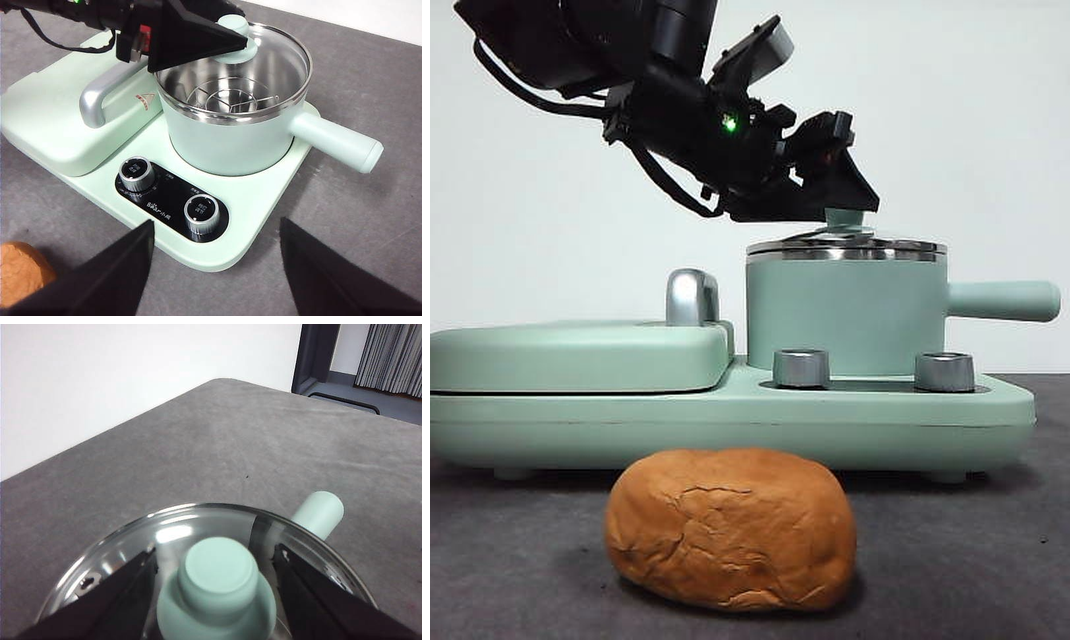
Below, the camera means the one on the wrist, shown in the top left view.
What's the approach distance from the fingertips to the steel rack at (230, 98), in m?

Roughly 0.260 m.

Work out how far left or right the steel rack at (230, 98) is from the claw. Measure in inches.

0.7 in to the right.

